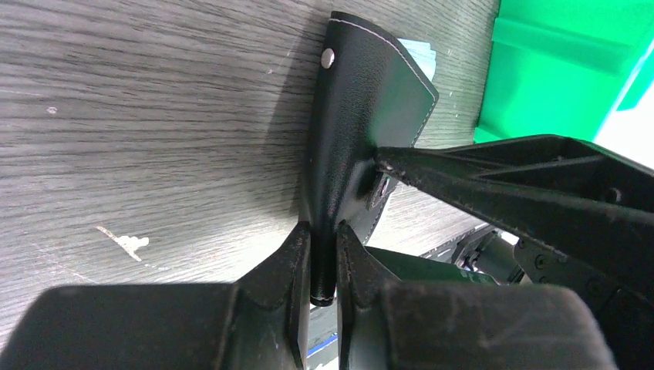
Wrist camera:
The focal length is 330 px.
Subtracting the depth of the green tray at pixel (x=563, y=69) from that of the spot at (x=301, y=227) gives -5.7 centimeters.
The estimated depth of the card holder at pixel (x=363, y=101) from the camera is 11.9 centimeters.
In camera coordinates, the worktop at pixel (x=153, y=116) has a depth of 10.1 centimeters.
